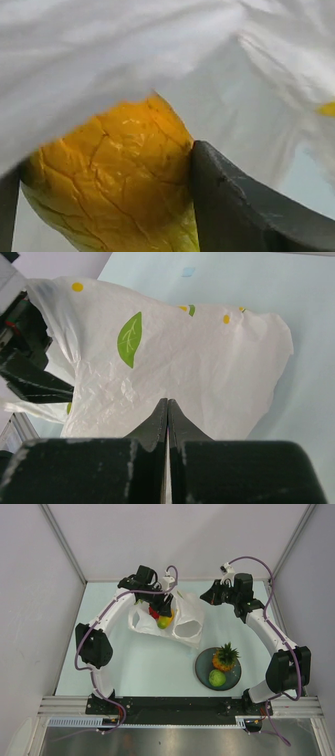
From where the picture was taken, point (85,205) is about 0.130 meters away.
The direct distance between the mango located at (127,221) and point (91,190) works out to 0.015 meters.
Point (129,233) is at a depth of 0.134 meters.
